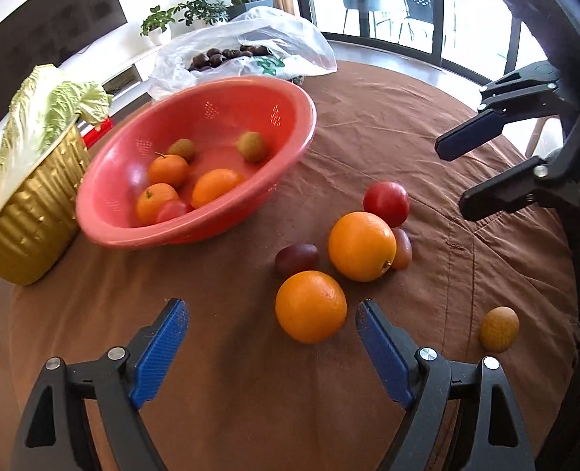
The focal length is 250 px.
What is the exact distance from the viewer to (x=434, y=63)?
143.4cm

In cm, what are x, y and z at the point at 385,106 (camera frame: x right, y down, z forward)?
(11.4, -15.1, 24.7)

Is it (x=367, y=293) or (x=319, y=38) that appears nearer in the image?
(x=367, y=293)

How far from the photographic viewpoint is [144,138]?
203 millimetres

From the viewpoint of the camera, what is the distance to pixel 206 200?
0.491 ft

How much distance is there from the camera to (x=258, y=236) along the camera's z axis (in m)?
0.166

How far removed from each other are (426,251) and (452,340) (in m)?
0.060

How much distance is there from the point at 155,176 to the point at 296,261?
138 millimetres

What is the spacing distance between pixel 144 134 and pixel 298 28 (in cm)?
27.7

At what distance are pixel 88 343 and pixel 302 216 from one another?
0.193m

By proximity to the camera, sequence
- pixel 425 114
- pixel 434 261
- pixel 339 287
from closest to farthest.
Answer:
pixel 339 287 < pixel 434 261 < pixel 425 114

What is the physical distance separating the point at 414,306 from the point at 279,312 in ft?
0.259

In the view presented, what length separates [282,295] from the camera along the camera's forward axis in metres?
0.115

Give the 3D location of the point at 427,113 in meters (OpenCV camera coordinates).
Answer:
(0.167, -0.145, 0.236)

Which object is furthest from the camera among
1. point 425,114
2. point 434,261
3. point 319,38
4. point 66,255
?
point 319,38

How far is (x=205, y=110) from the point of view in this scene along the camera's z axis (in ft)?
0.722

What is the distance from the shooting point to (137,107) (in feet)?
4.865

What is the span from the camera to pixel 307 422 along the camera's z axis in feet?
0.327

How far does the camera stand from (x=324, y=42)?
28.8cm

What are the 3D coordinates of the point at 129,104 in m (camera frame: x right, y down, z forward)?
(-1.317, -1.107, 1.530)

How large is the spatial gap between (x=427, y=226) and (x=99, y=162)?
269 millimetres

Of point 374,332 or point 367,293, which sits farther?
point 367,293
